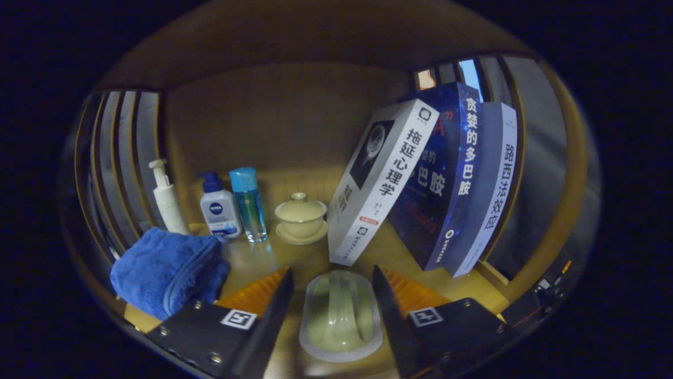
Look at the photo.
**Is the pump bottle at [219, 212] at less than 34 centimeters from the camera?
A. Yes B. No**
A

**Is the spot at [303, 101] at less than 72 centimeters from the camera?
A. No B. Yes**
B

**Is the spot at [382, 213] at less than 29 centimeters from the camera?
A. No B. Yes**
B

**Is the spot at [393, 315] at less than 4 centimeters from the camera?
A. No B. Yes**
A

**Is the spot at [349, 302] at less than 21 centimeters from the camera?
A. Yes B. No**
A

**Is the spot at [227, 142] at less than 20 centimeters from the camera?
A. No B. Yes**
A

